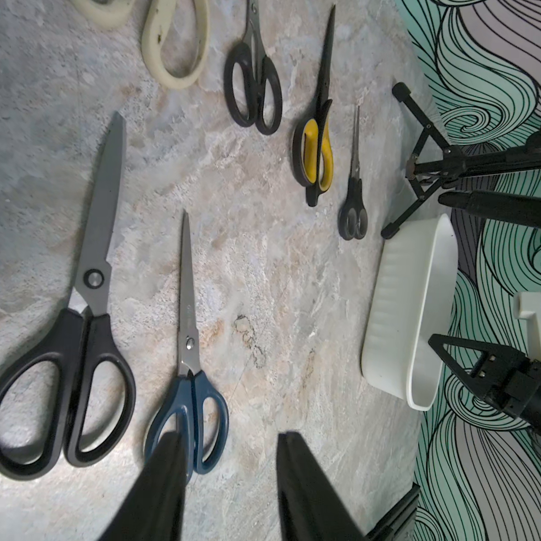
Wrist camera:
The off-center distance of the blue scissors at x=190, y=389 from the gripper centerline is 27 millimetres to the left.
Measured at the fingertips, my distance to the black-handled scissors at x=76, y=346 is 95 millimetres.
Projected onto the approach axis, the distance from the fingertips to the blue scissors at x=190, y=389 comes to 87 millimetres.
